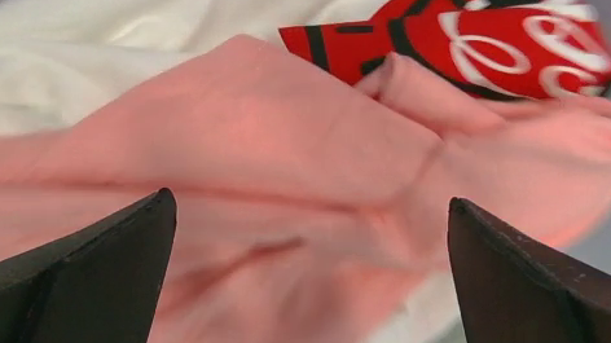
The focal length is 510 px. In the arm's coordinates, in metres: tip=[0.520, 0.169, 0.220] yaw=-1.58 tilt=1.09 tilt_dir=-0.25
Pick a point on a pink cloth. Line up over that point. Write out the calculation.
Pink cloth: pixel (312, 185)
Spot straight below the gripper: (246, 212)
Offset right in the picture ≈ 0.024 m
Offset up in the picture ≈ 0.011 m
Picture right, in the arm's axes = (cos(yaw), sin(yaw)) = (cos(-1.58), sin(-1.58)) = (-0.009, -1.000)
Picture up, in the arm's axes = (-sin(yaw), cos(yaw)) = (1.000, -0.009)
Move = offset right × picture right + offset up × picture up = 0.024 × (-0.009, -1.000) + 0.011 × (1.000, -0.009) = (0.011, -0.024) m
Goal = tip + move = (0.520, 0.169) + (0.011, -0.024) = (0.531, 0.145) m
Length of the move = √(0.011² + (-0.024)²) = 0.026 m
Lined up to begin with (within 0.02 m)? 0.026 ≥ 0.02, so no
